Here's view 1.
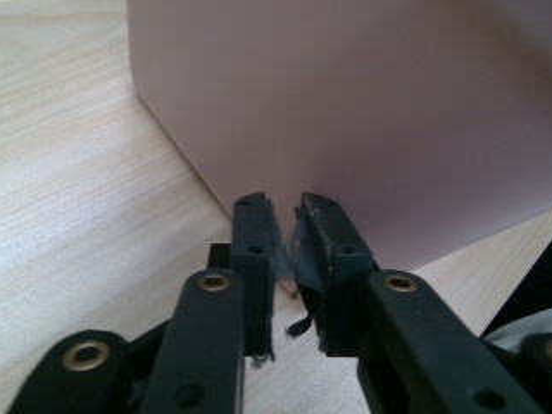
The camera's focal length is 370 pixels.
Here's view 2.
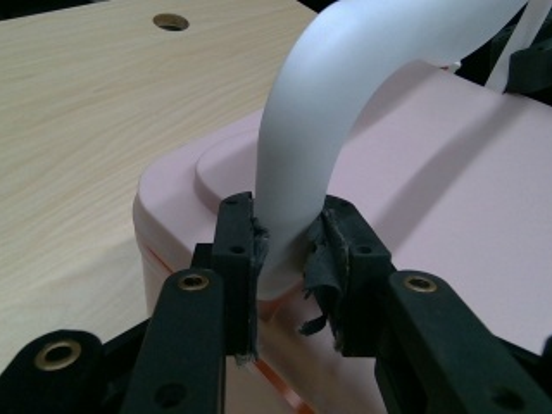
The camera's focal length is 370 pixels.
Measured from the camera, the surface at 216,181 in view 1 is 0.155 m away.
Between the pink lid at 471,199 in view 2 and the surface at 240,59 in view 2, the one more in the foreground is the pink lid at 471,199 in view 2.
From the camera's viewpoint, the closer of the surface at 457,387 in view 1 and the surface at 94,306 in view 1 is the surface at 457,387 in view 1.
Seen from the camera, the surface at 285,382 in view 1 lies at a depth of 0.140 m.
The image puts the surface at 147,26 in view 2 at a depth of 0.486 m.
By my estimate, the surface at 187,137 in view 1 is 0.154 m from the camera.
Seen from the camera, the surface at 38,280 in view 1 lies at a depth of 0.127 m.
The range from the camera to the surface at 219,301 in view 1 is 0.068 m.
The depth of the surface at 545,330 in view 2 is 0.111 m.
